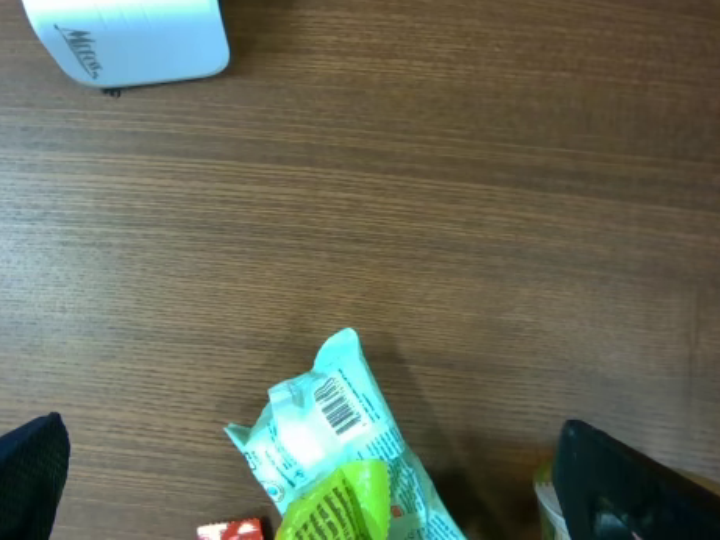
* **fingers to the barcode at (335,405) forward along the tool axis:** 10.3 centimeters
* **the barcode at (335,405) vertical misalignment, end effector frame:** Down 8.0 centimeters
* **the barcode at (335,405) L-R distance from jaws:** Right 1.0 centimeters
